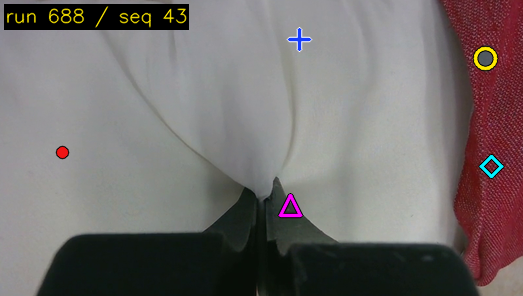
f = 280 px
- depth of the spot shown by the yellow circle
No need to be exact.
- ~17 cm
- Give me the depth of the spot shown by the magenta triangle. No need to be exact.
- ~10 cm
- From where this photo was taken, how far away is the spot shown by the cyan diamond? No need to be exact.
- ~17 cm
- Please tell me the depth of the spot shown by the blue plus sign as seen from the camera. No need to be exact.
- ~16 cm
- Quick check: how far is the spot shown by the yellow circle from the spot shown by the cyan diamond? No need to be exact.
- ~7 cm
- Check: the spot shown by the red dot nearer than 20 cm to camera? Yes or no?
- Yes
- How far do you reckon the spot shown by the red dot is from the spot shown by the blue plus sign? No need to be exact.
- ~15 cm
